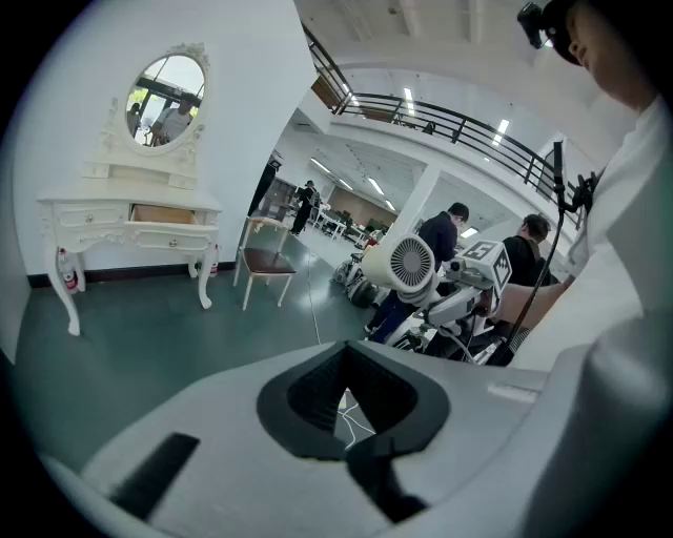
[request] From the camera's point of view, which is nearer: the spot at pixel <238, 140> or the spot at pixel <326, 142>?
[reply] The spot at pixel <238, 140>.
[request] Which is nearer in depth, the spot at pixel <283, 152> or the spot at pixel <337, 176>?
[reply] The spot at pixel <283, 152>.
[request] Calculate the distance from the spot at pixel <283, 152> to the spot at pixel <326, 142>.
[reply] Approx. 1.14 meters.
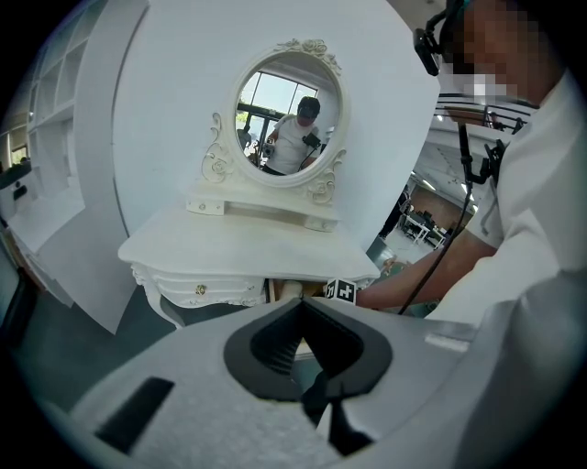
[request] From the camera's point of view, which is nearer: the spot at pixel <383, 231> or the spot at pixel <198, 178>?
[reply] The spot at pixel <198, 178>.
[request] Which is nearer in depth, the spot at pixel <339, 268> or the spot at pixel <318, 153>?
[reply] The spot at pixel <339, 268>.
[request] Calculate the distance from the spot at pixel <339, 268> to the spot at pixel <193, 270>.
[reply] Approx. 0.49 meters.
